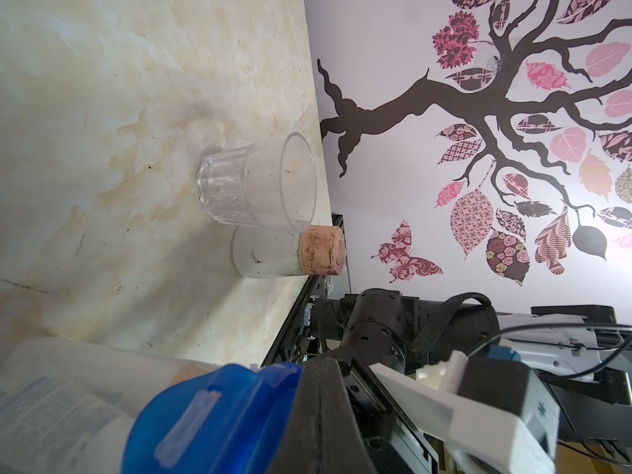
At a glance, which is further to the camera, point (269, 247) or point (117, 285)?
point (269, 247)

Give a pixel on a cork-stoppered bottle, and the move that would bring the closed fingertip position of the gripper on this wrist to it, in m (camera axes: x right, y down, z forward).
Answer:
[286,252], offset (-0.030, -0.033, 0.175)

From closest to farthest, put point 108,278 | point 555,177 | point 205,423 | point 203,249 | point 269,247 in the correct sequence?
point 205,423, point 108,278, point 203,249, point 269,247, point 555,177

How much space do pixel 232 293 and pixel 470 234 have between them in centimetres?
60.6

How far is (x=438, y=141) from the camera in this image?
0.60m

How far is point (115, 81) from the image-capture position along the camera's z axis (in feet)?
0.57

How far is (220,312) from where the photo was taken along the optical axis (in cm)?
27.8

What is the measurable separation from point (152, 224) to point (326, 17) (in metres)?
0.58

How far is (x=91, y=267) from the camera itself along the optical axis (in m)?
0.16

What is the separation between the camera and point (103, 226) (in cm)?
16.9

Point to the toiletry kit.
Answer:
[41, 410]

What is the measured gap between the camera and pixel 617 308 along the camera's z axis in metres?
0.64

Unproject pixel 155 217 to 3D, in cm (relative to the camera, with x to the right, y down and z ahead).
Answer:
(-12.3, -1.4, 20.4)

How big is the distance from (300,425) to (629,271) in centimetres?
88.8

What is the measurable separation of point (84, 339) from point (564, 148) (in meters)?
0.78

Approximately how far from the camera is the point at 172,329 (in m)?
0.22

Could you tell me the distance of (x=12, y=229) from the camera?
13.0 cm

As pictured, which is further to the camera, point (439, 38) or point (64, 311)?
point (439, 38)

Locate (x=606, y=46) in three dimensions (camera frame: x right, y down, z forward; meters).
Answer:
(0.511, -0.314, 0.451)
